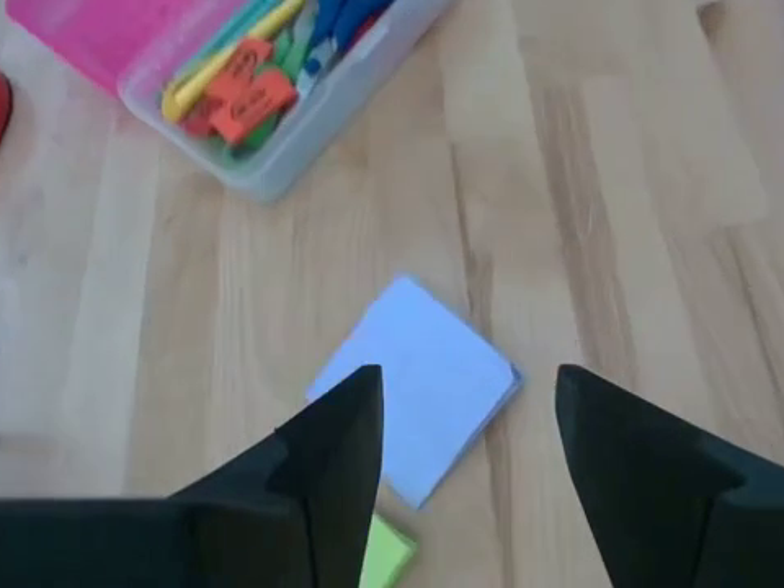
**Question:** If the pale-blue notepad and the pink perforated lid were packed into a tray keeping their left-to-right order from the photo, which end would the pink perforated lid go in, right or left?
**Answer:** left

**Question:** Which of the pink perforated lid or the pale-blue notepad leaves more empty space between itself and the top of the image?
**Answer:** the pale-blue notepad

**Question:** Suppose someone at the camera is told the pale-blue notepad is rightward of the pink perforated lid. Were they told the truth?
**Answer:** yes

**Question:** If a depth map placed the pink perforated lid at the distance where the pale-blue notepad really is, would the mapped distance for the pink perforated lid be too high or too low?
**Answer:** too low

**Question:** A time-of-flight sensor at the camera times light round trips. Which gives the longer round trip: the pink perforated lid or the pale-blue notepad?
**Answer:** the pink perforated lid

